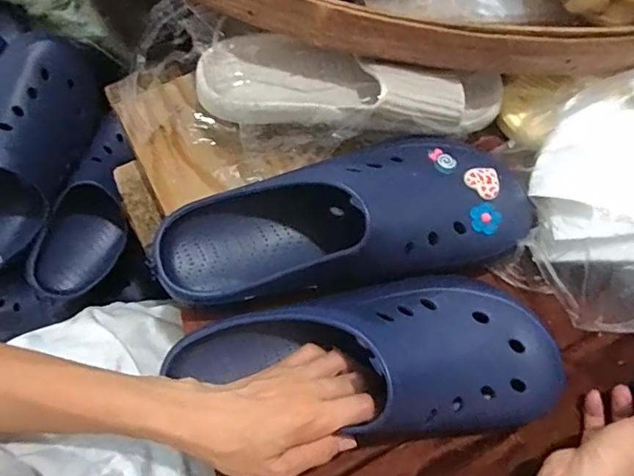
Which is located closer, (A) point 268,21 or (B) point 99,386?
(B) point 99,386

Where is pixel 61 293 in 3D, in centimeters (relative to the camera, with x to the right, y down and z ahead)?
(-30.9, 6.7, 62.7)

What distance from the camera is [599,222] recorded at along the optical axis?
15.58 inches

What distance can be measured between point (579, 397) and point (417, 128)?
267 millimetres

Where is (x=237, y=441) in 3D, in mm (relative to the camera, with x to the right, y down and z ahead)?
(-53, 134, 342)

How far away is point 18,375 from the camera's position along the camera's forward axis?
13.95 inches

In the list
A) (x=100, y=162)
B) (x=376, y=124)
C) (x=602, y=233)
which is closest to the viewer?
(x=602, y=233)

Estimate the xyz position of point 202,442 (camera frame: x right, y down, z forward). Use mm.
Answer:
(-75, 135, 342)

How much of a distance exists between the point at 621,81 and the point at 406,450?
1.134ft

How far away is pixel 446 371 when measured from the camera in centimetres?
37.5

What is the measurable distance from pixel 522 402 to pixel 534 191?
167 millimetres

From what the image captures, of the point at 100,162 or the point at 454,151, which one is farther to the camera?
the point at 100,162

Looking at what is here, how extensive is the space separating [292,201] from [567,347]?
0.275m

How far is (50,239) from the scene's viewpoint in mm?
625

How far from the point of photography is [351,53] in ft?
1.374

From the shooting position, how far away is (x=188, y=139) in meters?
0.465

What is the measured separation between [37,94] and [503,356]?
0.545 m

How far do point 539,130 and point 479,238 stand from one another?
0.361 feet

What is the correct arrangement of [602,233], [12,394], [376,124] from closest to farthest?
[12,394], [602,233], [376,124]

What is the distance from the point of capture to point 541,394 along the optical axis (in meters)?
0.392

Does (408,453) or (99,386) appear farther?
(408,453)

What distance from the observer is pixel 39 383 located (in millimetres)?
354

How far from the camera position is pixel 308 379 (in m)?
0.377
